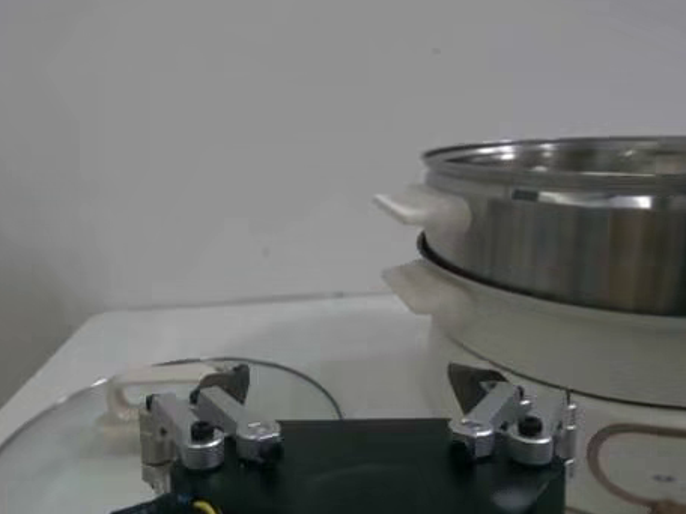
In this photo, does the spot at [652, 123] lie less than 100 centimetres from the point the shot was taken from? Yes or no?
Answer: Yes.
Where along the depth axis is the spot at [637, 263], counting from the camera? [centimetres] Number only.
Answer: 25.4
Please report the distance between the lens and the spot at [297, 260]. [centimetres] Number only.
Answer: 68.3
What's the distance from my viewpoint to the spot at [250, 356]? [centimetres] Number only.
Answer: 53.9
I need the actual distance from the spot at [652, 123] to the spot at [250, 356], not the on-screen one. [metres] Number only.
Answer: 0.620
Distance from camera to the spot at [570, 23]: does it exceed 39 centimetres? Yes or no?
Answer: Yes.
